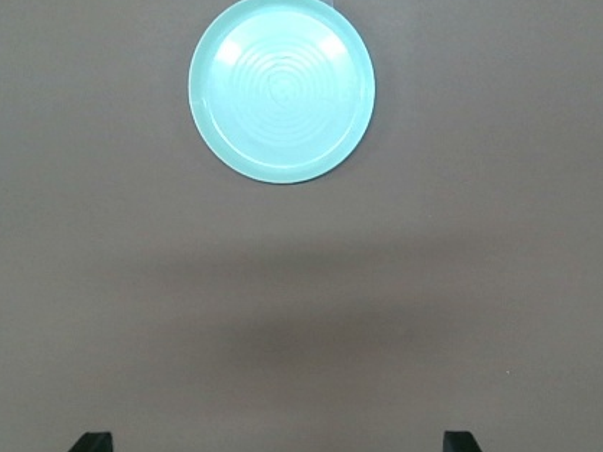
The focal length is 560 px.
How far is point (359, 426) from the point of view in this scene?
0.63m

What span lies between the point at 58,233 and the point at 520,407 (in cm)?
54.5

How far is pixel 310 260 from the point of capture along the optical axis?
0.60 metres

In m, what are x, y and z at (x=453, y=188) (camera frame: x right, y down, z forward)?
(0.159, -0.039, 0.580)

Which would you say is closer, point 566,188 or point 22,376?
point 566,188

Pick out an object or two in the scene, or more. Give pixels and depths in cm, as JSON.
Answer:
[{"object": "green plate", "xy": [282, 87], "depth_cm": 56.7}]

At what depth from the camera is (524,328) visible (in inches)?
23.82

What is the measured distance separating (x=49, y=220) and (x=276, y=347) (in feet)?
0.91

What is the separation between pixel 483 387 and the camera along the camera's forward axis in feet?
2.03

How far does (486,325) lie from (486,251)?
0.08 metres

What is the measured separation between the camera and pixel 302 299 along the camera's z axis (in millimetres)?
607

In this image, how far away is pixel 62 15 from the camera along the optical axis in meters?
0.56

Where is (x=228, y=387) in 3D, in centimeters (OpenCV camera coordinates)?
(-8.2, 18.2, 62.8)

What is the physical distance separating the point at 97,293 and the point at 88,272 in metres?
0.03

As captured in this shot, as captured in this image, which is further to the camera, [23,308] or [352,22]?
[23,308]

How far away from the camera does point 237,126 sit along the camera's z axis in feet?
1.88

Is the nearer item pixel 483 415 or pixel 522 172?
pixel 522 172

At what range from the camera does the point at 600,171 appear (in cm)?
57.2
